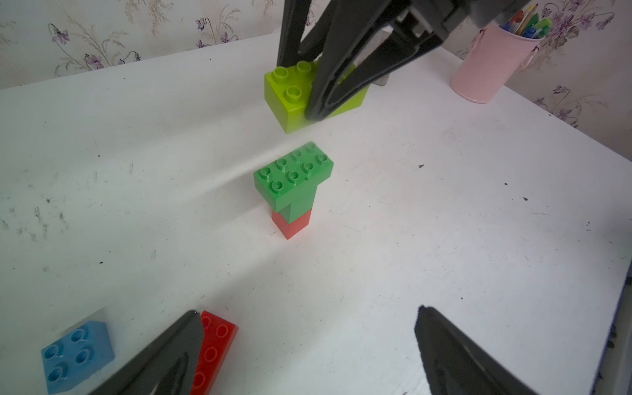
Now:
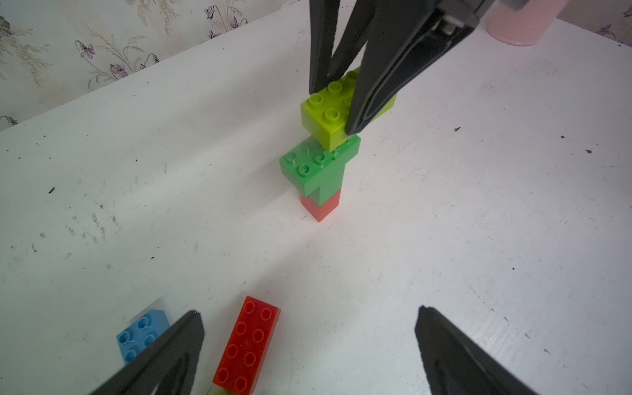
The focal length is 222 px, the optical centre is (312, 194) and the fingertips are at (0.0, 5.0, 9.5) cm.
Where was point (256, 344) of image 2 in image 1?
[207, 363]
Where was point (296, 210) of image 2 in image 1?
[266, 226]
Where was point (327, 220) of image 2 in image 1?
[296, 237]
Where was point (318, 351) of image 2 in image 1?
[273, 373]
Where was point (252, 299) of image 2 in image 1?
[209, 314]
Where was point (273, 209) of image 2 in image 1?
[242, 222]
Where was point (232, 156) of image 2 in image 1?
[206, 164]
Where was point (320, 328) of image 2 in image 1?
[278, 348]
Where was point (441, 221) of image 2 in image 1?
[402, 248]
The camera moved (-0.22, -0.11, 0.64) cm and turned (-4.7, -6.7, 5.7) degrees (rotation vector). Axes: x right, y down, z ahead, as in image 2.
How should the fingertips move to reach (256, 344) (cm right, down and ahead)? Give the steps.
Match in image 1: (207, 363)
Lens distortion: small
Without the rotation = (207, 363) rotated by (4.7, 6.7, -5.7) degrees = (256, 337)
Shift in y = 337 - 344 = -7 px, too small to triangulate
Depth ≈ 18.7 cm
Right of the camera ≈ -4.7 cm
Down from the camera ≈ 11.8 cm
Offset = (right, down, depth) - fingertips = (-4.7, 11.8, 18.7) - (0.0, 5.0, 9.5) = (-4.7, 6.8, 9.2) cm
Between the fingers? no
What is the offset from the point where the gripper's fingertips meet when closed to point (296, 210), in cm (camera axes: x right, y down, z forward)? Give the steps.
Match in image 1: (266, 226)
Lens distortion: small
Without the rotation = (266, 226) rotated by (4.7, 6.7, -5.7) degrees = (295, 210)
Shift in x = 295 - 296 = -1 px, too small to triangulate
Depth ≈ 26.2 cm
Right of the camera = (x - centre x) · depth / focal length = (296 - 312) · 26.2 / 222 = -1.9 cm
Down from the camera = (y - centre y) · depth / focal length = (210 - 194) · 26.2 / 222 = 1.9 cm
Offset = (right, down, depth) - fingertips = (-1.9, 1.9, 26.2) - (0.0, 5.0, 9.5) = (-1.9, -3.1, 16.7) cm
Between the fingers? no
